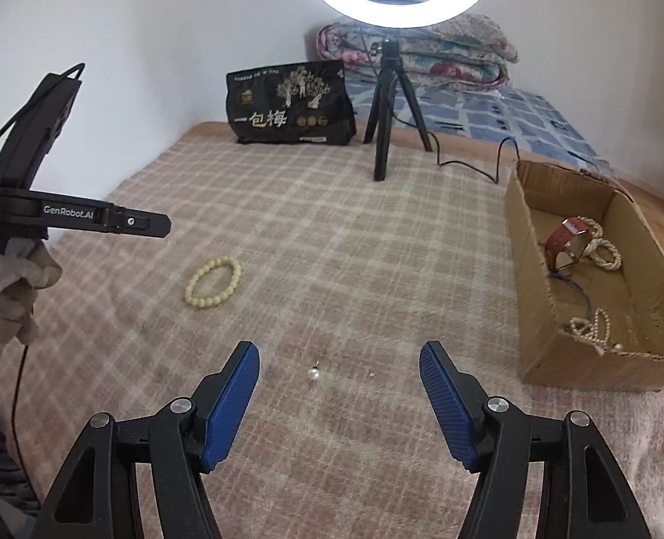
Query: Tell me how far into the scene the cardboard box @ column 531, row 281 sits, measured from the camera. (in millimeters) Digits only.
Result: 189
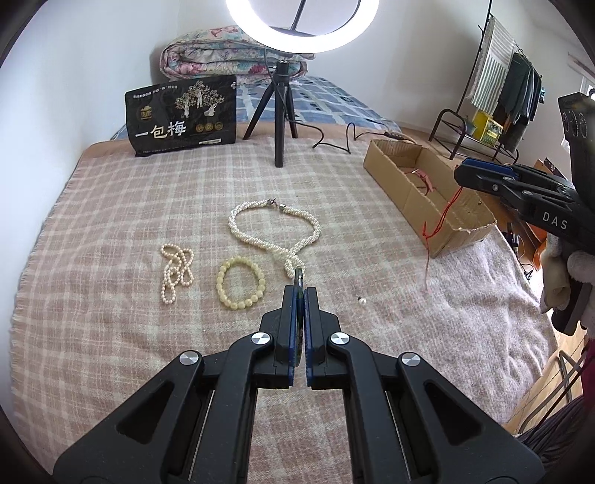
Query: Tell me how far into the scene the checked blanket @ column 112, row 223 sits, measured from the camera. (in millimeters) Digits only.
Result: 255
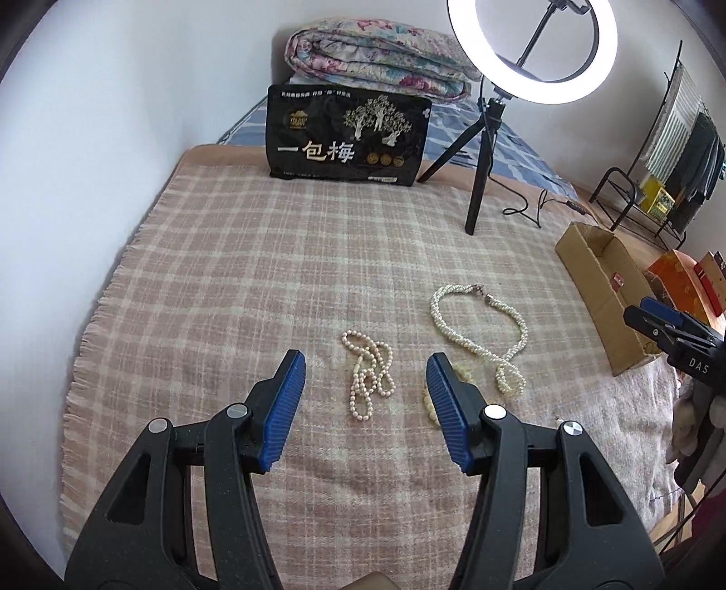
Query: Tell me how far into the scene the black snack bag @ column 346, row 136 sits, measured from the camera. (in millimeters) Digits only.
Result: 359
